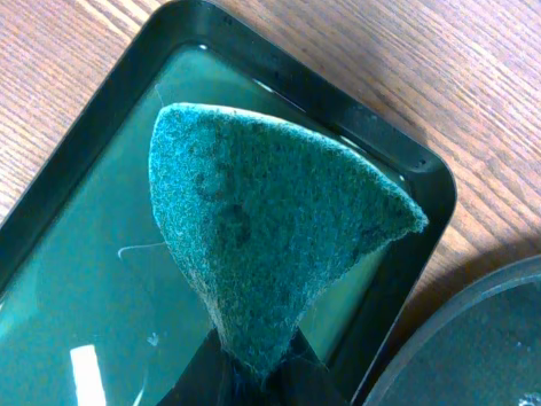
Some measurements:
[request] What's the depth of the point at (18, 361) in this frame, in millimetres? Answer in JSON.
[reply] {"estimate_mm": 190}
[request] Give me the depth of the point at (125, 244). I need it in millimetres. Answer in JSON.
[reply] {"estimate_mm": 206}
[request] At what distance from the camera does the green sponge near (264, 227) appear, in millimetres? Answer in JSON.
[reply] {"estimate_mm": 75}
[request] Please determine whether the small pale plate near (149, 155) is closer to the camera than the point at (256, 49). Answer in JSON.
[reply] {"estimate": null}
